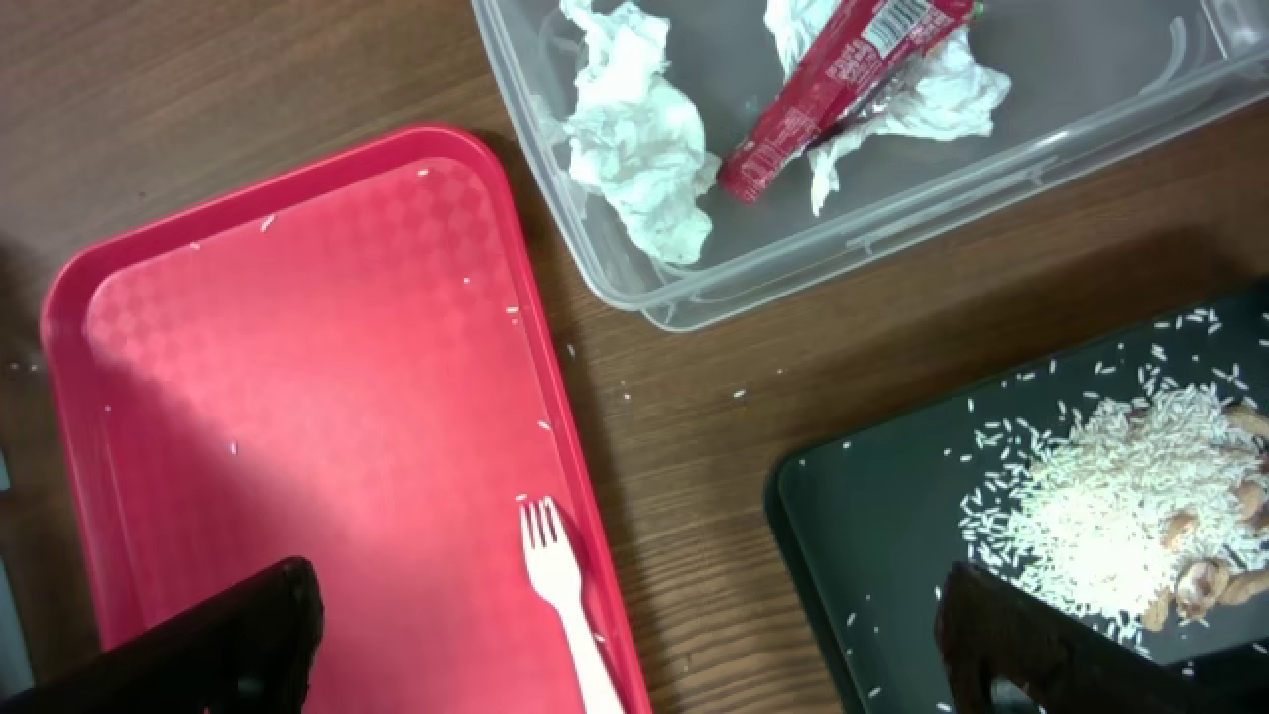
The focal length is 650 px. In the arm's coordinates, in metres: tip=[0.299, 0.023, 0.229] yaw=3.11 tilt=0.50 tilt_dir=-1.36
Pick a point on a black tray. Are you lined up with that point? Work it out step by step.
Black tray: at (865, 514)
Going straight down, the gripper lands at: (692, 451)
Gap right in the picture ~ 0.085 m
Gap up in the picture ~ -0.029 m
Picture right, in the arm's axes = (cos(yaw), sin(yaw)) = (cos(3.11), sin(3.11)) = (-1.000, 0.032)
Picture up, in the arm's axes = (-sin(yaw), cos(yaw)) = (-0.032, -1.000)
Move = gap right * picture right + gap up * picture up = 0.085 * (-1.000, 0.032) + (-0.029) * (-0.032, -1.000) = (-0.084, 0.032) m
Target = tip + move = (0.299, 0.023) + (-0.084, 0.032) = (0.215, 0.055) m
Distance to move = sqrt((-0.084)**2 + 0.032**2) = 0.090 m
Lined up (within 0.02 m)? 0.090 >= 0.02, so no
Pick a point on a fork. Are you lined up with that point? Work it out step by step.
Fork: at (548, 552)
Going straight down, the gripper lands at: (692, 451)
Gap right in the picture ~ -0.072 m
Gap up in the picture ~ -0.051 m
Picture right, in the arm's axes = (cos(yaw), sin(yaw)) = (cos(3.11), sin(3.11)) = (-1.000, 0.032)
Picture up, in the arm's axes = (-sin(yaw), cos(yaw)) = (-0.032, -1.000)
Move = gap right * picture right + gap up * picture up = -0.072 * (-1.000, 0.032) + (-0.051) * (-0.032, -1.000) = (0.074, 0.049) m
Target = tip + move = (0.299, 0.023) + (0.074, 0.049) = (0.373, 0.072) m
Distance to move = sqrt(0.074**2 + 0.049**2) = 0.089 m
Lined up (within 0.02 m)? 0.089 >= 0.02, so no
